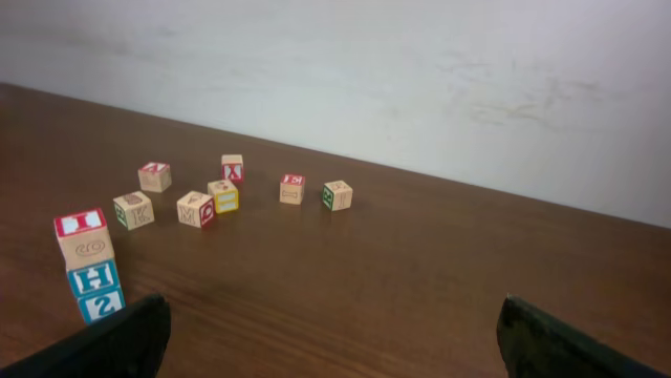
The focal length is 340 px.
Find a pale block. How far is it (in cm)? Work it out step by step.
Position in the image: (133, 209)
Edges: (117, 216), (151, 204)
Size in pixels = √((151 - 117)² + (216 - 204)²) = 36 px
Actual size ≈ 4.1 cm
Distance = focal length · actual size / size in pixels = 340 · 4.1 / 36 = 38.7 cm
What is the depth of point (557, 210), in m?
0.560
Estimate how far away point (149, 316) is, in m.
0.085
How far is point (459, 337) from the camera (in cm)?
31.0
